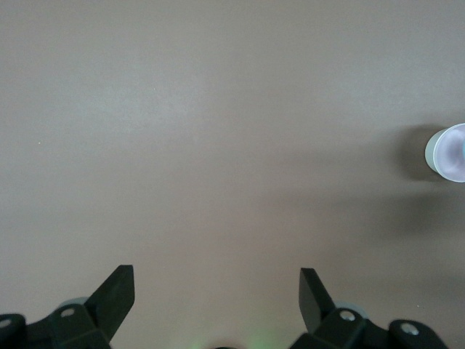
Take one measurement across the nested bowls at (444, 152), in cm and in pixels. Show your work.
Physical span ≈ 9.7 cm
Edge pixels: (444, 129), (444, 178)
Span in pixels = 178 - 129 = 49 px
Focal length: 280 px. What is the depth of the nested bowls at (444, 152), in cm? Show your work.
Depth = focal length * physical span / span in pixels = 280 * 9.7 / 49 = 55.4 cm
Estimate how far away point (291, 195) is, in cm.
62.1
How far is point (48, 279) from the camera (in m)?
0.661
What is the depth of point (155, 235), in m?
0.640
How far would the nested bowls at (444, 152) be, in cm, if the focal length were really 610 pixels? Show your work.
Depth = focal length * physical span / span in pixels = 610 * 9.7 / 49 = 120.8 cm
